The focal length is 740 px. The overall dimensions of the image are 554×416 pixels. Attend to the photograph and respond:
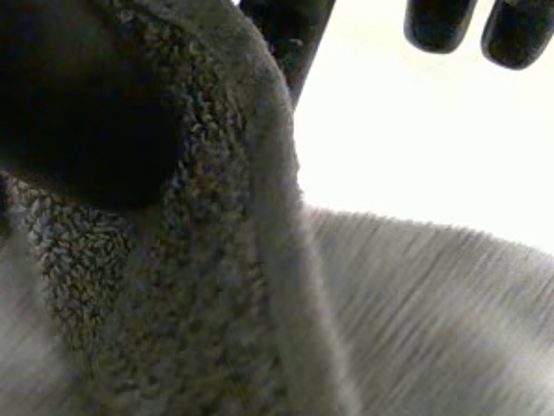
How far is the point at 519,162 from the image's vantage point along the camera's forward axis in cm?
56.5

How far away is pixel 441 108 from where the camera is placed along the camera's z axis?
0.641 m

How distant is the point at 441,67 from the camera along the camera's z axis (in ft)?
2.334

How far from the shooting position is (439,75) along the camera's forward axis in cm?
71.4

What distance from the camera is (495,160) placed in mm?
556
